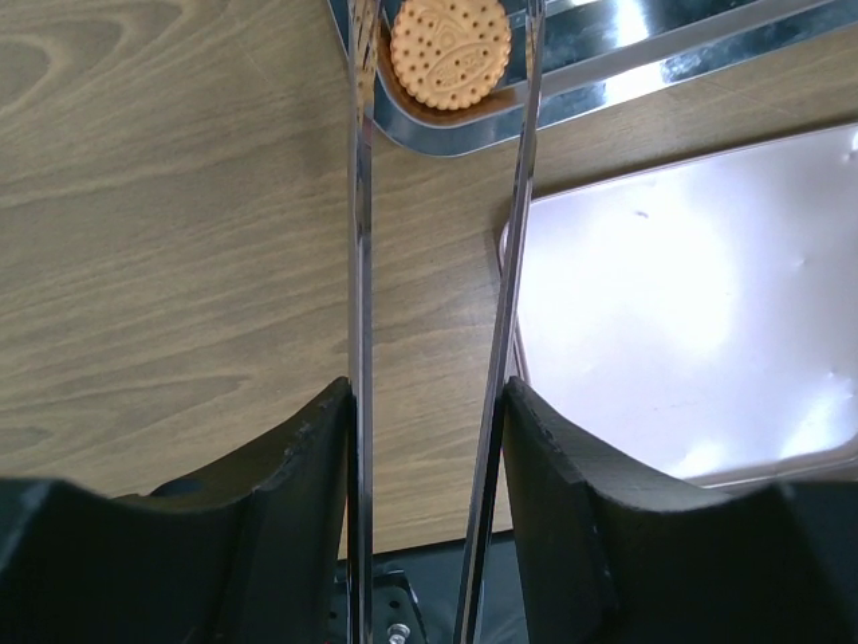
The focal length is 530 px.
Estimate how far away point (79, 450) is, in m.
0.296
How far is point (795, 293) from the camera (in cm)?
25.3
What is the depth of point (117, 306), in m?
0.265
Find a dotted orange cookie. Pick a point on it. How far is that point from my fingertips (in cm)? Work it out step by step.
Where the fingertips would meet: pixel (427, 388), depth ≈ 14.9 cm
Dotted orange cookie: pixel (448, 43), depth ≈ 20.8 cm
Ahead = object depth - fingertip depth = 20.8 - 14.9 = 5.9 cm
Right of the fingertips ≈ 0.8 cm
Down from the fingertips ≈ -13.1 cm
Straight-line distance = √(ahead² + right² + down²) = √(5.9² + 0.8² + (-13.1)²) = 14.4 cm
